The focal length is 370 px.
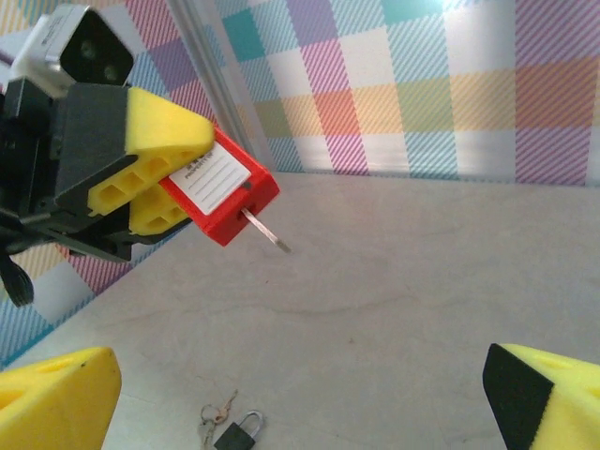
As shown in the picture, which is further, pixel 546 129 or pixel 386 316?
pixel 546 129

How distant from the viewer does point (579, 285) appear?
0.380 m

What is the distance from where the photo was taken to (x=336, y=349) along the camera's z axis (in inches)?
16.23

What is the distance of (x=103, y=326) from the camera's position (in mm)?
587

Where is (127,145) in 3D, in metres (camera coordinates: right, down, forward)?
(-0.068, -0.032, 0.148)

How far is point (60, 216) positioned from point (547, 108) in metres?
0.578

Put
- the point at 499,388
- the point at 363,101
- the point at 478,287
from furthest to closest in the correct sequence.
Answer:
the point at 363,101
the point at 478,287
the point at 499,388

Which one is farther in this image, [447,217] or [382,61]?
[382,61]

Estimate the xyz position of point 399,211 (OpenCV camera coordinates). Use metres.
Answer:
(0.167, -0.024, 0.591)

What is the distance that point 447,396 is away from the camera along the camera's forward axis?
0.331 meters

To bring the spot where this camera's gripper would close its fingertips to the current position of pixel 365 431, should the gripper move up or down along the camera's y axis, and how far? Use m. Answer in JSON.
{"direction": "down", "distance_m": 0.150}

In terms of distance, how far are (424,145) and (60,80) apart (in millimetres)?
565

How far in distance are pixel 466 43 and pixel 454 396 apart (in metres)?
0.457

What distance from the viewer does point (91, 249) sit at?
187 millimetres

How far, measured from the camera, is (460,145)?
596mm

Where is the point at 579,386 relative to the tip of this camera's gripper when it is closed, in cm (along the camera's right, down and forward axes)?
(5.1, -0.5, -2.5)

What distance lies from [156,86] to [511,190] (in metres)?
0.687

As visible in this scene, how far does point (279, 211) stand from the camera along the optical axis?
0.719 m

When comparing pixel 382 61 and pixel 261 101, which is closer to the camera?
pixel 382 61

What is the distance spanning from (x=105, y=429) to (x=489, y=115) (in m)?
0.604

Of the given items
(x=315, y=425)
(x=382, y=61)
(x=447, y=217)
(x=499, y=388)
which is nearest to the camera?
(x=499, y=388)

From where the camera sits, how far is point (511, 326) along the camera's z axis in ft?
1.203

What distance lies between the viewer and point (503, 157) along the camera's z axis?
22.24 inches

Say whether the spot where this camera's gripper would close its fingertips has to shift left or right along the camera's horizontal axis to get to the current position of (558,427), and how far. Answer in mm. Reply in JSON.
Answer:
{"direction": "right", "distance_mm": 48}

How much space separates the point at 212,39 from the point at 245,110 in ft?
0.531

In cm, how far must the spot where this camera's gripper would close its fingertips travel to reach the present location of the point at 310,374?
32.8

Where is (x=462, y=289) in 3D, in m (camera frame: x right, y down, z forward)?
(0.193, 0.073, 0.425)
